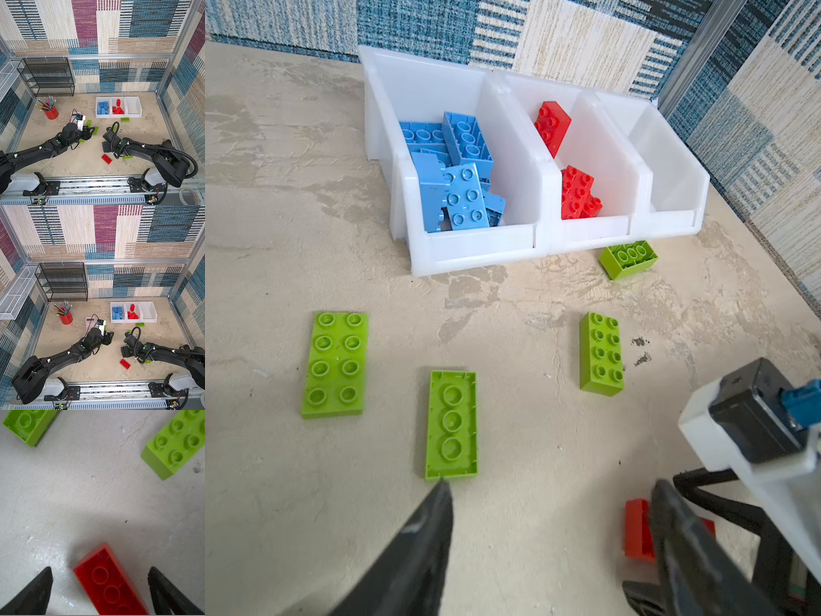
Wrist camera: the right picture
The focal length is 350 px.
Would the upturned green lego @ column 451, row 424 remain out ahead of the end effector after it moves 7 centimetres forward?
Yes
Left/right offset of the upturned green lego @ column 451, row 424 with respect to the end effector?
6.4 centimetres left
